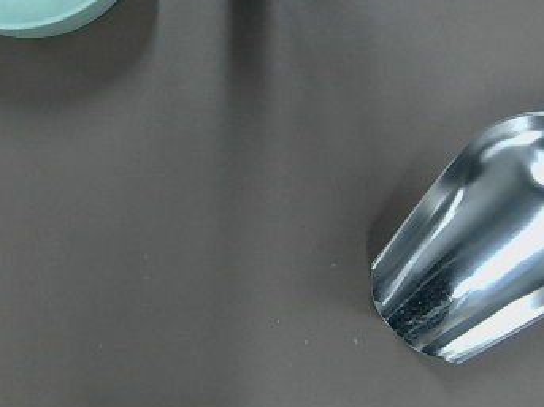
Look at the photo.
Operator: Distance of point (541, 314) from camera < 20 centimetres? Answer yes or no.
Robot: No.
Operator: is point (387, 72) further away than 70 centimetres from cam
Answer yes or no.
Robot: No.
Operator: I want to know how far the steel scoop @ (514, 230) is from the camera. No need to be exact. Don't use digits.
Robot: Thirty-nine centimetres.
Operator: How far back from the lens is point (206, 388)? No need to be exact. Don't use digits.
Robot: Forty-one centimetres.
